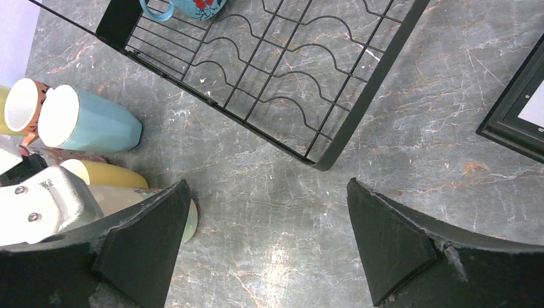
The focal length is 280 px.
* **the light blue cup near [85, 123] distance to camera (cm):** 34.9
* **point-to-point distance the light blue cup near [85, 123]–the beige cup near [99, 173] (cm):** 6.6
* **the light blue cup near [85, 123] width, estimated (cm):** 7.5
